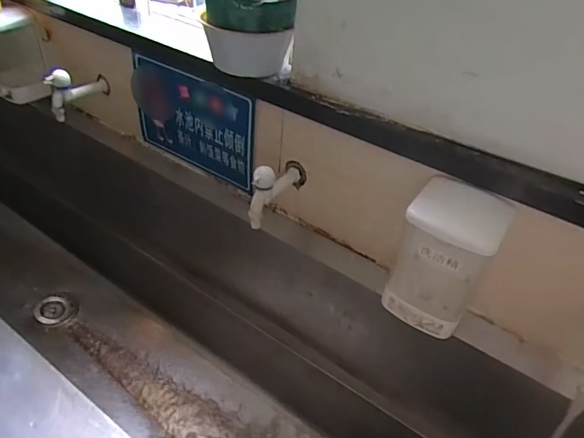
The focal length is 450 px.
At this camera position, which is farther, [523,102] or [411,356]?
[411,356]

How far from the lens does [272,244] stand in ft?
2.741

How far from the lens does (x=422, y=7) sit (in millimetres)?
528

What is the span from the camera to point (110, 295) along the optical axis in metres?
1.200

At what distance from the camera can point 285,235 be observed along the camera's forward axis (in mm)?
825

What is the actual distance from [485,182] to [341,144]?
0.216 meters

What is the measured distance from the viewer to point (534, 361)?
631 mm

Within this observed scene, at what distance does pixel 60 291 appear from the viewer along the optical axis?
1.236 metres

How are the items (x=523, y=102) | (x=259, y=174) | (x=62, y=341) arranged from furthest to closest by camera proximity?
(x=62, y=341) > (x=259, y=174) > (x=523, y=102)

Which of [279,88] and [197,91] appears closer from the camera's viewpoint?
[279,88]

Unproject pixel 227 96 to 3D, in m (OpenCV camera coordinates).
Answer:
(-0.109, -0.208, 0.756)

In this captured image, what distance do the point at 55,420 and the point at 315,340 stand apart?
18.50 inches

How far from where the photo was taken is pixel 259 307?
96.3 cm

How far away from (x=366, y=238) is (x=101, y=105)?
654 mm

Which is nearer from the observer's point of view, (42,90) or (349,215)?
(349,215)

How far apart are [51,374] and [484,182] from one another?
780 millimetres

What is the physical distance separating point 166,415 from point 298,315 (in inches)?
15.49

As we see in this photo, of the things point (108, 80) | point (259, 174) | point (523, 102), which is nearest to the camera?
point (523, 102)

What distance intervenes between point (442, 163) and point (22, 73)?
1.030 metres

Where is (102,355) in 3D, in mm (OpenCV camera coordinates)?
(-472, 340, 1112)

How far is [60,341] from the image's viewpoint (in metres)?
1.116

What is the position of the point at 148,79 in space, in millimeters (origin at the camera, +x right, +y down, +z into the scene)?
(-275, -266, 854)

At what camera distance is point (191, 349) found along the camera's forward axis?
1.116 m
